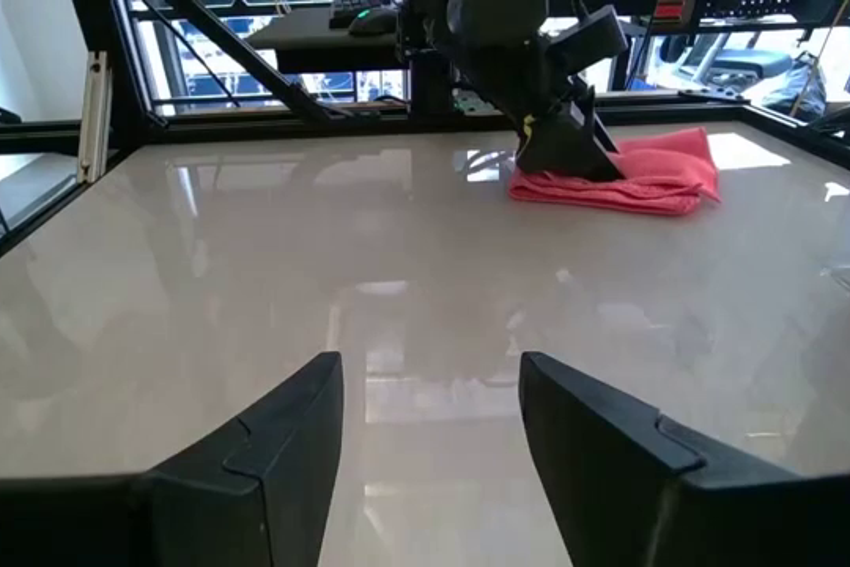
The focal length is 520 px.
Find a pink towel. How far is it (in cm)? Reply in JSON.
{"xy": [665, 163], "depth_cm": 43.5}
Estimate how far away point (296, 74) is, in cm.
88.7
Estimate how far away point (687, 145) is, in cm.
45.3
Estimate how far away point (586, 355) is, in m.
0.273
